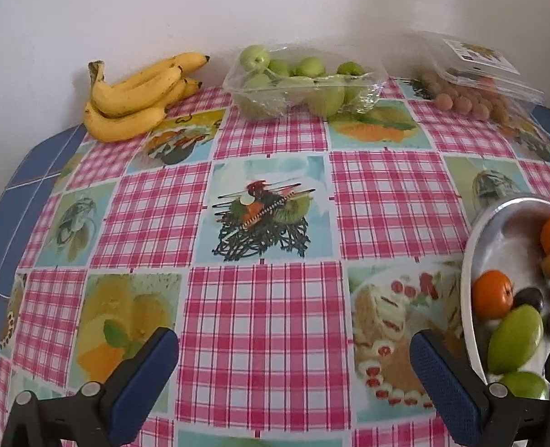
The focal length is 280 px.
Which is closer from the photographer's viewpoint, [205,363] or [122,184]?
[205,363]

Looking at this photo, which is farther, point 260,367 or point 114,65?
point 114,65

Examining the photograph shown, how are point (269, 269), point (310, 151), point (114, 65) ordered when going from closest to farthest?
point (269, 269) < point (310, 151) < point (114, 65)

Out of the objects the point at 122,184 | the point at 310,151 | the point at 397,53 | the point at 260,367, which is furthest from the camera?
the point at 397,53

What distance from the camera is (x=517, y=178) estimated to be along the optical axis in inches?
9.09

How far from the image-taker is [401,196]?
23.7 centimetres

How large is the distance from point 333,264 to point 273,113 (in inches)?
7.54

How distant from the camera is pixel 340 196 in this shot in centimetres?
24.5

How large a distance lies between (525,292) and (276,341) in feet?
0.657

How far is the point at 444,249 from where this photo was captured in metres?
0.201

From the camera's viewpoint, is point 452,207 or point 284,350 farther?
point 452,207

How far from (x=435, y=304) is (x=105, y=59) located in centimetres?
58.8

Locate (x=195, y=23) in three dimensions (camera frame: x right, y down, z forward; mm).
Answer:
(-126, -311, 338)

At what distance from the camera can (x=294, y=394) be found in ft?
0.519

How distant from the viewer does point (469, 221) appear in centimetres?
21.3

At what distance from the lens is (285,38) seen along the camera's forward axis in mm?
359

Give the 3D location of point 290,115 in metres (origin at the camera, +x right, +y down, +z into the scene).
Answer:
(0.017, -0.128, 0.311)

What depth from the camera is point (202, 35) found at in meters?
0.354

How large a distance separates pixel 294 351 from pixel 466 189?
22.5 centimetres

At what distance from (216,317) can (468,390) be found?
17.5 centimetres

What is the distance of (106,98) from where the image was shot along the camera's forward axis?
337 mm

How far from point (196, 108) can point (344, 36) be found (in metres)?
0.249

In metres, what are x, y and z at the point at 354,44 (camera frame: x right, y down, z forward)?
(0.116, -0.279, 0.355)
